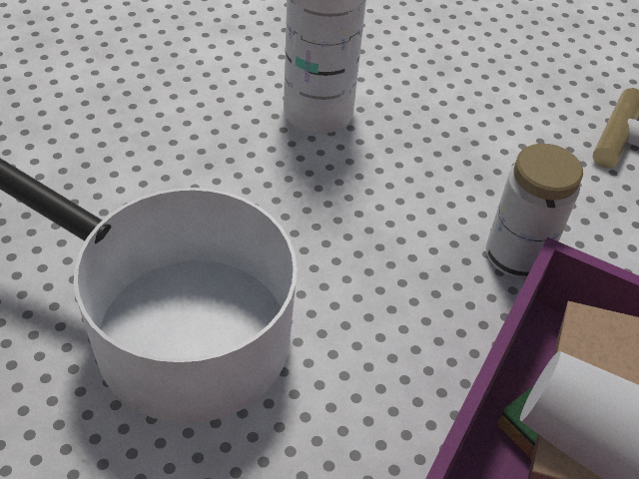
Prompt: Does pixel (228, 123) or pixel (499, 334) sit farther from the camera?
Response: pixel (228, 123)

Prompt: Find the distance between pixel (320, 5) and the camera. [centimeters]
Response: 78.4

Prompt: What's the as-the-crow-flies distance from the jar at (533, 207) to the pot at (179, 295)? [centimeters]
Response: 31.4

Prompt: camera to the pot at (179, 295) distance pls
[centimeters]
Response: 75.4

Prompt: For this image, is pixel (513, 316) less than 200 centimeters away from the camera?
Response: Yep

